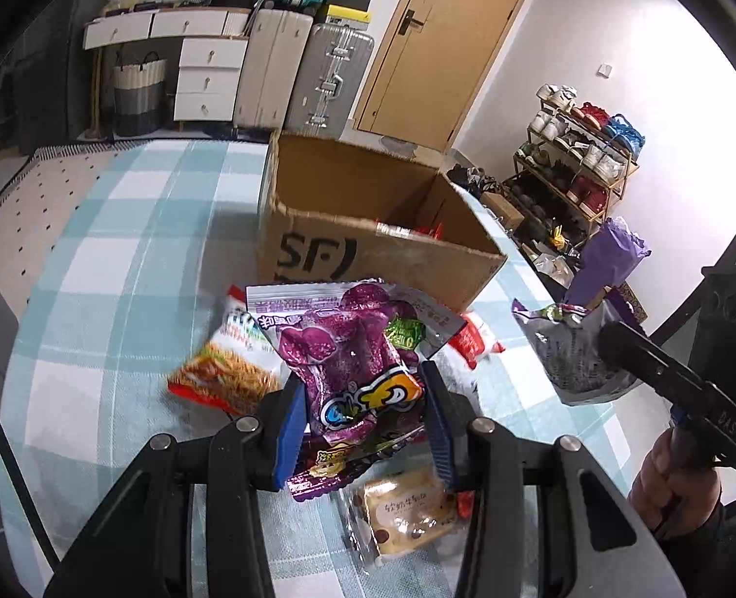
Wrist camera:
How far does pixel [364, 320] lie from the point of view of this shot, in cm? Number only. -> 13.1
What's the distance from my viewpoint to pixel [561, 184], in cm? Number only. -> 153.2
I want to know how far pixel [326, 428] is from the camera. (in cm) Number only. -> 11.1
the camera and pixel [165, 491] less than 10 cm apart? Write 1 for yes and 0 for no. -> 1
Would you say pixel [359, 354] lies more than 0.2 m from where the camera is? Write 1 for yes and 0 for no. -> 0
